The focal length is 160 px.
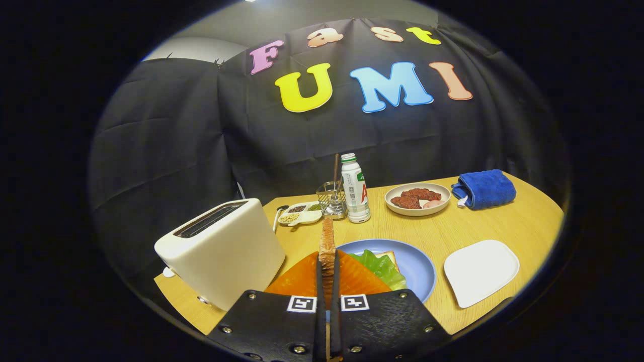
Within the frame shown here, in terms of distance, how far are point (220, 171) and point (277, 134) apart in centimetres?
44.0

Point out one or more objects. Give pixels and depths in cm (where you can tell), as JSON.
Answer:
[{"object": "white toaster", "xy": [224, 249], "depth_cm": 16.2}, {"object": "table", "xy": [503, 226]}, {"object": "blue plate", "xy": [420, 269], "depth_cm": 18.9}, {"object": "bottle", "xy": [354, 188], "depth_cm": 40.0}, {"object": "cloth wall", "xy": [351, 131], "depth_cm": 70.7}, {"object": "empty white tray", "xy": [481, 272]}]

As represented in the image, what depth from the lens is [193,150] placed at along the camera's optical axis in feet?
2.119

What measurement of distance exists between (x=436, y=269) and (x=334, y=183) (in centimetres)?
42.3

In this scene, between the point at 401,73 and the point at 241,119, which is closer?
the point at 401,73

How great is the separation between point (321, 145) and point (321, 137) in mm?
48

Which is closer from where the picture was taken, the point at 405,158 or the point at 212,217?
the point at 212,217

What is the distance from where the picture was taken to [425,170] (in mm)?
658

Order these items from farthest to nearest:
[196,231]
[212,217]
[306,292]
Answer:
[212,217] > [196,231] > [306,292]

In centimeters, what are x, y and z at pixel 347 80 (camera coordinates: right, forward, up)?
(10.2, 63.6, 58.0)

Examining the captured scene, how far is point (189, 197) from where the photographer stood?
621mm

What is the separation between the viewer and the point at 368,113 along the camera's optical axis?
0.664m

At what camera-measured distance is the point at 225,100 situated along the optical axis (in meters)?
0.756

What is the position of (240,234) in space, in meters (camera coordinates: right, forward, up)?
(-0.126, 0.202, -0.086)

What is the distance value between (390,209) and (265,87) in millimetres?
946

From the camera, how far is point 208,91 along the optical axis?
2.158 ft

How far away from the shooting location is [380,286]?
0.075m

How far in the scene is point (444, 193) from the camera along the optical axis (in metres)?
0.400
